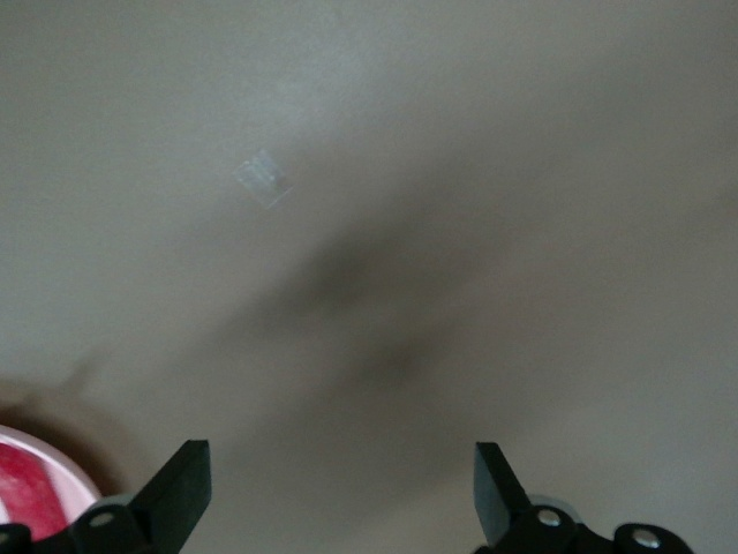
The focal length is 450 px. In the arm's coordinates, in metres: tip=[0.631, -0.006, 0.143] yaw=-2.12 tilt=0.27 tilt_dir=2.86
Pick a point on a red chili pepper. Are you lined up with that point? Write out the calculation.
Red chili pepper: at (29, 496)
Where the gripper would land: (340, 299)
Offset right in the image ~ -0.215 m
Offset up in the image ~ -0.118 m
Image right, in the arm's axes = (cos(yaw), sin(yaw)) = (cos(-2.12), sin(-2.12)) = (-0.522, -0.853)
Image up, in the arm's axes = (-sin(yaw), cos(yaw)) = (0.853, -0.522)
Move = offset right * image right + offset up * image up = -0.215 * (-0.522, -0.853) + (-0.118) * (0.853, -0.522) = (0.012, 0.245) m
New position = tip + move = (0.631, -0.006) + (0.012, 0.245) = (0.643, 0.239) m
Length of the move = sqrt(0.012**2 + 0.245**2) = 0.245 m
Lined up (within 0.02 m)? 0.245 >= 0.02, so no
